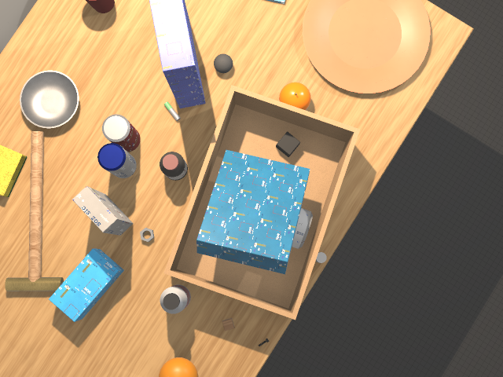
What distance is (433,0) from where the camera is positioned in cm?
237.1

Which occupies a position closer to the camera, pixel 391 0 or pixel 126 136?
pixel 126 136

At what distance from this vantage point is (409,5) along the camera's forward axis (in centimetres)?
145.2

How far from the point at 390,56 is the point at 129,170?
0.59m

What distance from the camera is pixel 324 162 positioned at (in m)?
1.43

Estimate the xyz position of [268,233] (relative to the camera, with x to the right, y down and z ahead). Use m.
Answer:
(0.031, 0.082, 1.251)

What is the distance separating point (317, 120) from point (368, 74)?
19.8cm

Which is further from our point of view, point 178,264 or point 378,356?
point 378,356

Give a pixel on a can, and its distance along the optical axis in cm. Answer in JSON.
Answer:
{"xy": [116, 160], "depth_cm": 129.5}

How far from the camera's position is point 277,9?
146.3 cm

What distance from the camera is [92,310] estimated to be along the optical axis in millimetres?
1400

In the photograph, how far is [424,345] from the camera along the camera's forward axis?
2257 millimetres

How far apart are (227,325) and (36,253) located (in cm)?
40.9

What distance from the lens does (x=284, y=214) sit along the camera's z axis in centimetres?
127.5

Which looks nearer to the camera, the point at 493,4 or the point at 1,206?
the point at 1,206

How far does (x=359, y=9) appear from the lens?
4.788 feet

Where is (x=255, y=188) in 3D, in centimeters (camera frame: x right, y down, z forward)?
(0.8, -0.1, 130.2)

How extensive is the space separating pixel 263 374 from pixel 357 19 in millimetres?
1256
